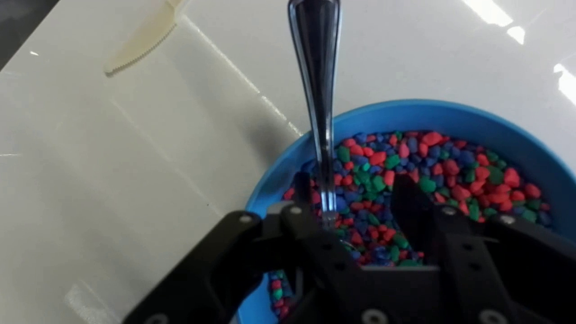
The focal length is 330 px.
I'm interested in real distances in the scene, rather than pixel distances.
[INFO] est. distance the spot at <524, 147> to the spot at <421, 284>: 10.4 centimeters
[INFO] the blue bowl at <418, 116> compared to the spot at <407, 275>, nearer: the spot at <407, 275>
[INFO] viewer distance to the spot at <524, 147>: 15.3 centimeters
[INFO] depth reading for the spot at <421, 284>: 9.0 centimeters
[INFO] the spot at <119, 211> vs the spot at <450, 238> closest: the spot at <450, 238>
